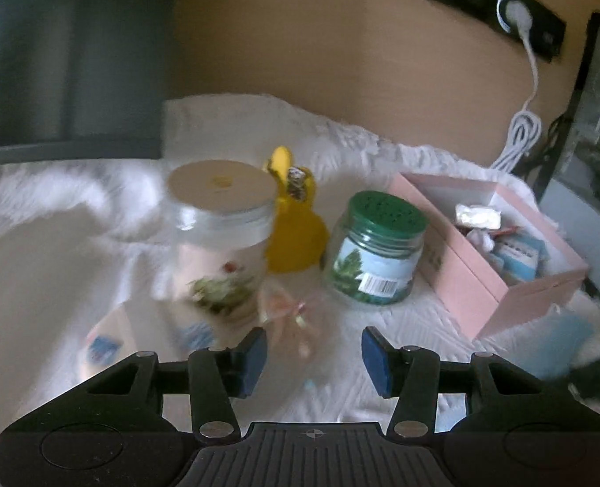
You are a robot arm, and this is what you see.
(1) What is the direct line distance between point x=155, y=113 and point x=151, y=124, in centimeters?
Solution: approx 1.0 centimeters
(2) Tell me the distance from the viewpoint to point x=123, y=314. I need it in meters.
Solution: It's 0.174 meters away.
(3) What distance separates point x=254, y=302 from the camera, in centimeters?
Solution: Around 24.1 centimeters.
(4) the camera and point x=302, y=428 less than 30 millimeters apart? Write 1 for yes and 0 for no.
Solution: 0
